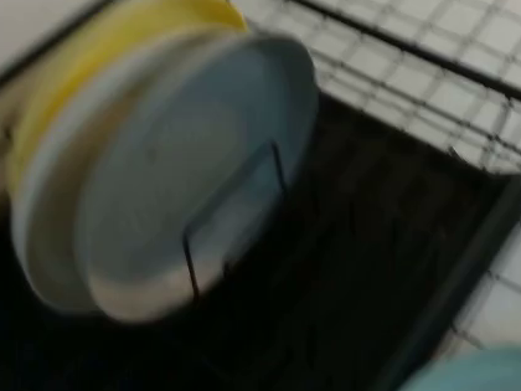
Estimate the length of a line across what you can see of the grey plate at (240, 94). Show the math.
True size ≈ 18.1 cm
Edge pixels: (95, 302), (292, 40)
Size in the image = √((292 − 95)² + (302 − 40)²) = 328 px
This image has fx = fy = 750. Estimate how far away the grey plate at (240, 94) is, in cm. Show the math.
Distance = focal length × true size ÷ size in the image = 750 × 18.1 ÷ 328 = 41.4 cm
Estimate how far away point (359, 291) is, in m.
0.482
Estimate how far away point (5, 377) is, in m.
0.450
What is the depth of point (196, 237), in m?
0.467
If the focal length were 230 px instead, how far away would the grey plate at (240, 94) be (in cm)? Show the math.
Distance = focal length × true size ÷ size in the image = 230 × 18.1 ÷ 328 = 12.7 cm
